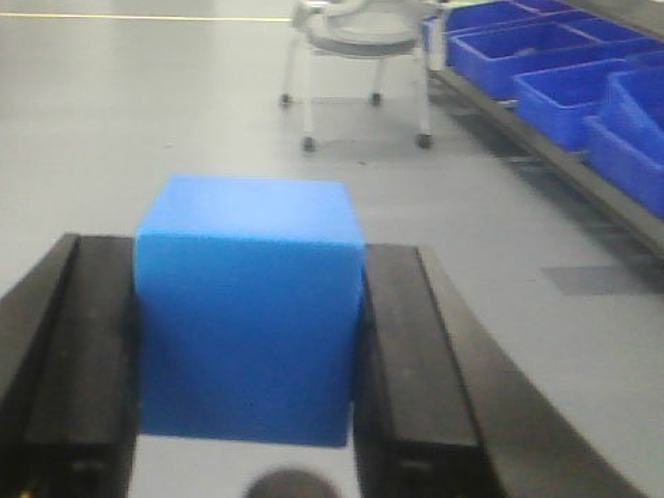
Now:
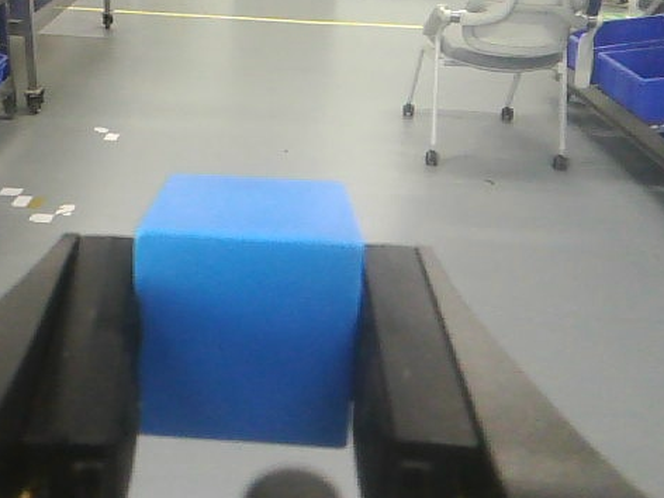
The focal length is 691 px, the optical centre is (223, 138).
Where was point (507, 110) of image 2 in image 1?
[374, 95]
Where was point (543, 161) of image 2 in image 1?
[409, 140]
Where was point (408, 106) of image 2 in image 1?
[284, 95]
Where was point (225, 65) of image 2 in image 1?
[103, 64]
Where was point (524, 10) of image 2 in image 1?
out of view
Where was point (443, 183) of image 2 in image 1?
[321, 167]
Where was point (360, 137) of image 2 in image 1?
[240, 128]
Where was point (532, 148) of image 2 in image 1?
[398, 129]
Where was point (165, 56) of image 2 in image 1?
[39, 59]
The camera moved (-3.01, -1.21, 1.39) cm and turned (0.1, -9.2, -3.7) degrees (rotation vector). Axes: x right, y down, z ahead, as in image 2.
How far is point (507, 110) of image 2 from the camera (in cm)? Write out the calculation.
Match in image 1: (374, 95)
Lens distortion: small
Without the rotation = (374, 95) rotated by (-0.1, 9.2, 3.7) degrees = (498, 108)
Disparity in x = 498 - 507 = -9 px, too small to triangulate
Depth by eye ≈ 295.2 cm
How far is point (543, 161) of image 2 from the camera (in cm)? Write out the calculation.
Match in image 1: (409, 140)
Lens distortion: small
Without the rotation = (409, 140) rotated by (-0.1, 9.2, 3.7) degrees = (534, 158)
Disparity in x = 534 - 543 = -9 px, too small to triangulate
Depth by eye ≈ 257.1 cm
